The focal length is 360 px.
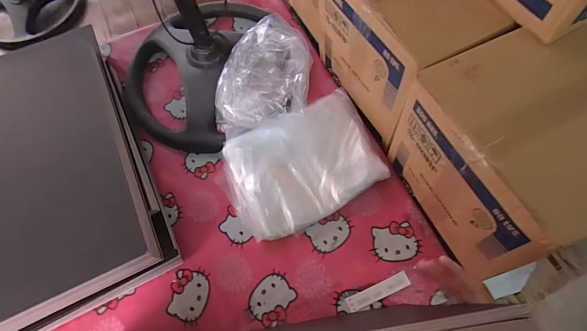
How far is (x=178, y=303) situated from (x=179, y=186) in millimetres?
224

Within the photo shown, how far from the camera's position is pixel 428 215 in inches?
25.63

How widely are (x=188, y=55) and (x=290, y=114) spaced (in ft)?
0.871

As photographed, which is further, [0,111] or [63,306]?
[0,111]

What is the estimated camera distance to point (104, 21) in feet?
4.581

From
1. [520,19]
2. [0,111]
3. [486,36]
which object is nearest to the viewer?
[520,19]

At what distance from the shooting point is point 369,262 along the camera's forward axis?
643mm

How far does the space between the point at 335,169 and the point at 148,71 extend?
0.508 m

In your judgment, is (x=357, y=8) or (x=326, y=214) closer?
(x=357, y=8)

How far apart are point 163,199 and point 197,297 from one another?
203 mm

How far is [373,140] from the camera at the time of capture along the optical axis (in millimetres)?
737

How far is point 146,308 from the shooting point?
63.6 cm

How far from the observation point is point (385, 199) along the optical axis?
68.3 centimetres

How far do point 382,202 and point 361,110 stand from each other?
0.671 feet

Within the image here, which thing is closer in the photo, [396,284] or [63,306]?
[63,306]

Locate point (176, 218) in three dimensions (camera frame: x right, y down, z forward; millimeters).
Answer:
(-227, 104, 703)

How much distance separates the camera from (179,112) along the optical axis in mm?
804

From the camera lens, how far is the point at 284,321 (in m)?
0.612

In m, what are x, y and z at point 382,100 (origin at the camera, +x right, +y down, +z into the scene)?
(0.164, -0.119, 0.649)

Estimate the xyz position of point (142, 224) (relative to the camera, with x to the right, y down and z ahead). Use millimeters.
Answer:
(-250, 97, 600)

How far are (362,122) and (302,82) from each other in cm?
15.9

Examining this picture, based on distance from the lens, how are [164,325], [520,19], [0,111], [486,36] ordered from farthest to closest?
[0,111] > [164,325] > [486,36] > [520,19]

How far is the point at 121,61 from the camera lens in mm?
885
